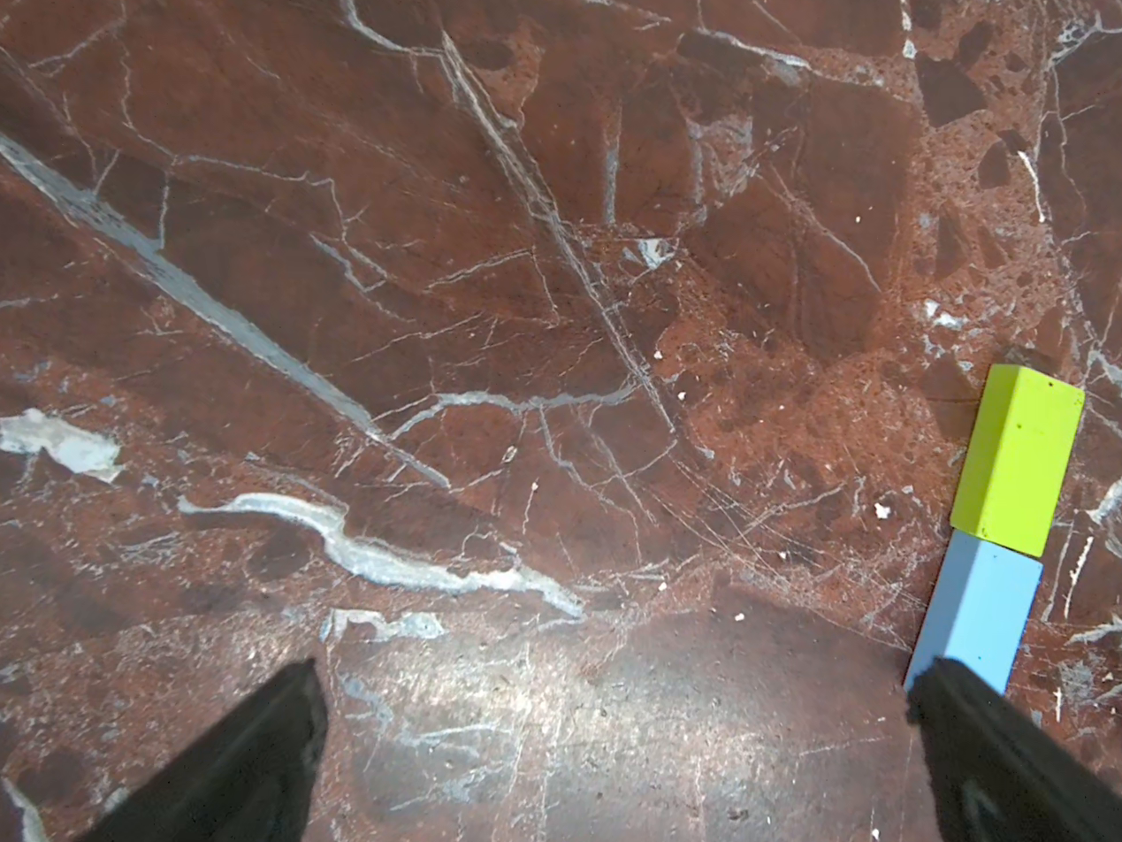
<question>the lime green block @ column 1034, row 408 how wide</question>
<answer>I'd estimate 3.4 centimeters.</answer>
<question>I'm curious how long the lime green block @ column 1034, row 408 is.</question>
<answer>Approximately 5.9 centimeters.</answer>
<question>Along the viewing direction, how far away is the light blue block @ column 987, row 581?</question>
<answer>Close to 21.2 centimeters.</answer>
